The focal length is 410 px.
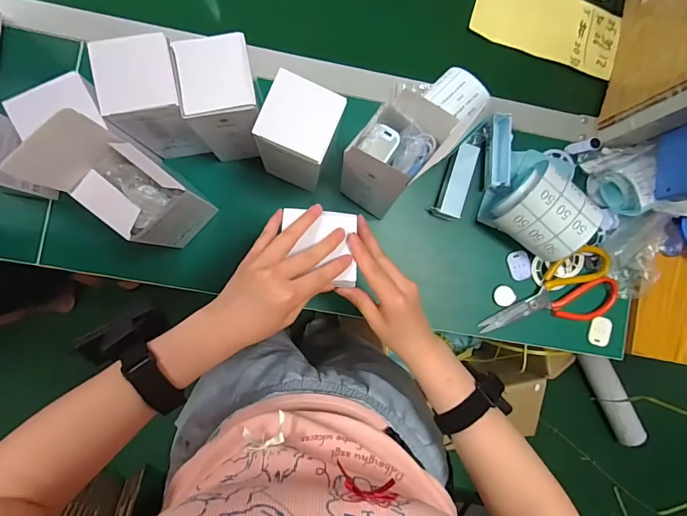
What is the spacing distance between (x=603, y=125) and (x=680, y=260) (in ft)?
0.759

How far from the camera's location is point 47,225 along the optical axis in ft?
1.737

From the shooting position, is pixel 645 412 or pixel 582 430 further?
pixel 582 430

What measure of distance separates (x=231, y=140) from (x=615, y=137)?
0.515 metres

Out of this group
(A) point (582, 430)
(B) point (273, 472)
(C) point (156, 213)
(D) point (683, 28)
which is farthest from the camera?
(A) point (582, 430)

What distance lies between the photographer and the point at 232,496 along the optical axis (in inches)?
9.05

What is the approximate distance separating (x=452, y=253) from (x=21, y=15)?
2.110ft

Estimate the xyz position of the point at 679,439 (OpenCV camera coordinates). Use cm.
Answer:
(108.2, 58.6, 131.5)

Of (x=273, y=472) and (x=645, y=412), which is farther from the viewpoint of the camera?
(x=645, y=412)

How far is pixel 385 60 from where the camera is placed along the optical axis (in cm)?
121.0

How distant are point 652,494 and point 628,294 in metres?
1.303

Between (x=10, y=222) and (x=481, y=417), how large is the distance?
2.246 feet

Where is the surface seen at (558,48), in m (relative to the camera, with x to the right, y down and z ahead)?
(0.309, -0.300, 0.587)

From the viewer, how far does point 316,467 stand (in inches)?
11.44

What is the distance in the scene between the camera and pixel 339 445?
323mm

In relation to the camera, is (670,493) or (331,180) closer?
(331,180)

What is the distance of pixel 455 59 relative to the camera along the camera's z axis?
112.8 cm

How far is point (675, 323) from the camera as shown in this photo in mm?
583

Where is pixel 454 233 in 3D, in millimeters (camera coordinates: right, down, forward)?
(154, -34, 569)

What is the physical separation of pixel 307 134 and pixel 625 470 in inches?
68.91

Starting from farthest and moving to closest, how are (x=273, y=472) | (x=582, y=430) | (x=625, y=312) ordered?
(x=582, y=430)
(x=625, y=312)
(x=273, y=472)

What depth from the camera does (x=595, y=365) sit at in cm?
129.7

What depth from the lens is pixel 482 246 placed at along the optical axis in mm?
572
